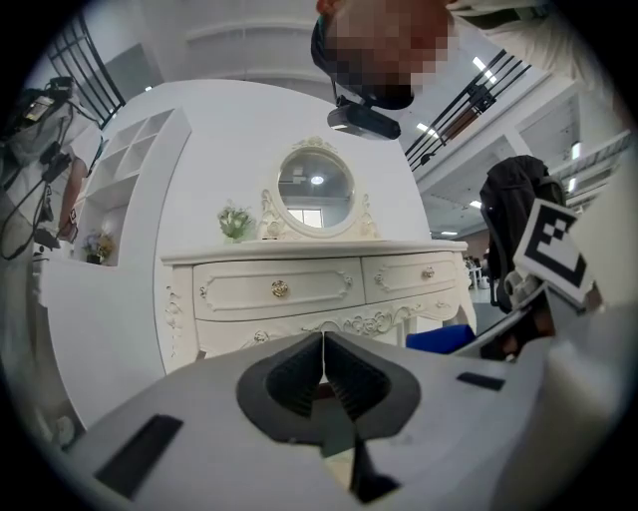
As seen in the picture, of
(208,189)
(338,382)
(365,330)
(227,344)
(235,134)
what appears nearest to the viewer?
(338,382)

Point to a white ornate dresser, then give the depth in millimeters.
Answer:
(319, 284), 335 millimeters

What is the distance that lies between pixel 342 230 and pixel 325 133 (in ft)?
2.650

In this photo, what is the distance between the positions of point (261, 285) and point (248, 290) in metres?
0.028

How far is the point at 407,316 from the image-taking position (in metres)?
0.359

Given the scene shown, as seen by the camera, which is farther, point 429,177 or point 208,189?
point 429,177

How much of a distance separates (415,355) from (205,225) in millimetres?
922

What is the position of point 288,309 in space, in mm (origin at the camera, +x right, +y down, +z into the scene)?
(-66, 114, 303)

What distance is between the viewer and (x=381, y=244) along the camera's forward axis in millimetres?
371

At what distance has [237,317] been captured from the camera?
266 millimetres

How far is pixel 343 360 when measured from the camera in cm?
8.0

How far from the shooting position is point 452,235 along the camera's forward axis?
5.241 m

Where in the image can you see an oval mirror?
(316,191)

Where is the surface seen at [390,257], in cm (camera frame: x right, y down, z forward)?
(19.0, 0.6, 38.6)

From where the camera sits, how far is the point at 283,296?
0.304m

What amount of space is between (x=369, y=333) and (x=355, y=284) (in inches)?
4.96

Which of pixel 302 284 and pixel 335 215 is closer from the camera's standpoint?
pixel 302 284

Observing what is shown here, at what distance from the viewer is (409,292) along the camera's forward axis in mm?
375

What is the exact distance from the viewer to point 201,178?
718mm
